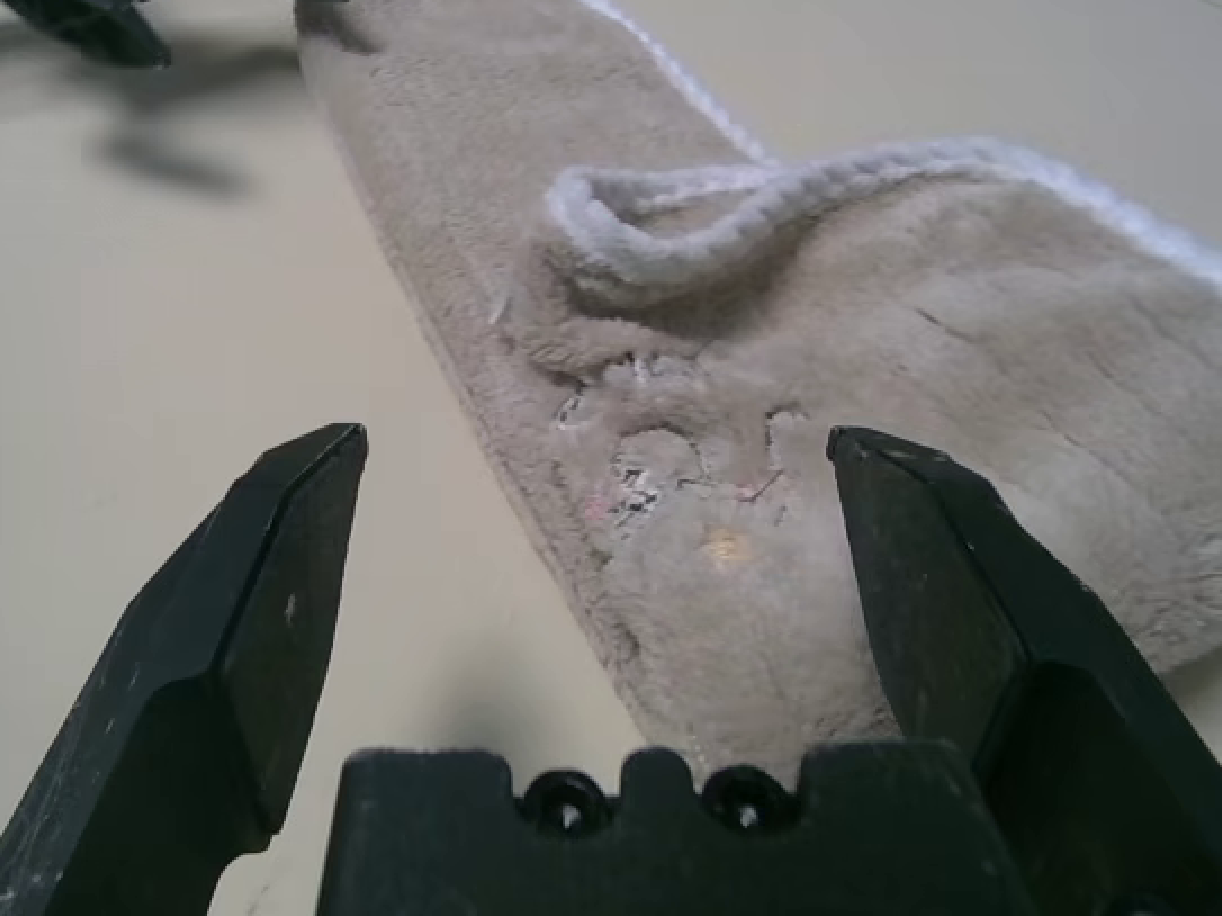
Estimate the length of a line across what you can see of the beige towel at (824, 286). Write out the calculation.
Actual size ≈ 13.1 cm
Edge pixels: (491, 453), (1064, 166)
Size in pixels = √((1064 − 491)² + (453 − 166)²) = 641 px
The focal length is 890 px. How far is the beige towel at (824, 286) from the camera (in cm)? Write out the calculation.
Distance from the camera = focal length × actual size / size in pixels = 890 × 13.1 / 641 = 18.2 cm
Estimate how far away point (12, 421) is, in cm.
19.3
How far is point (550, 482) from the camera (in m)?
0.17
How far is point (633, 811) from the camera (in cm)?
5.9
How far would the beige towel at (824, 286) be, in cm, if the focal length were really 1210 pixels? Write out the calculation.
Distance from the camera = focal length × actual size / size in pixels = 1210 × 13.1 / 641 = 24.7 cm
